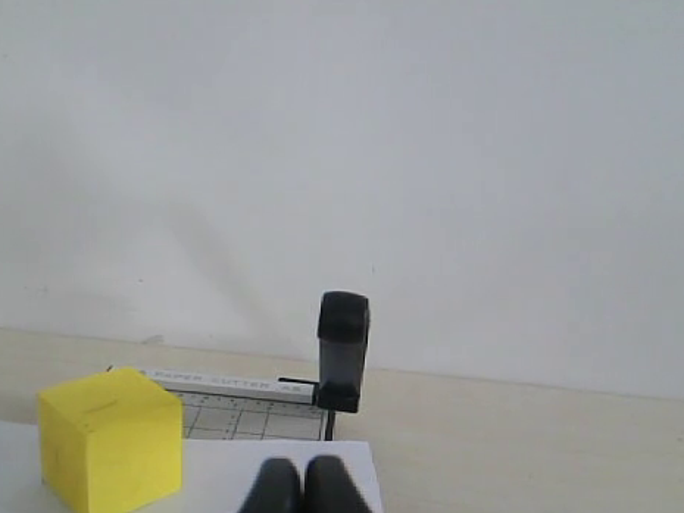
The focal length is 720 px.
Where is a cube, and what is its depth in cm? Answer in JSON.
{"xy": [108, 425], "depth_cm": 39.4}
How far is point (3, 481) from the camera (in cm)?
44.1
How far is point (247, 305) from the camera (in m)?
0.690
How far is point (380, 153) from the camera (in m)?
0.616
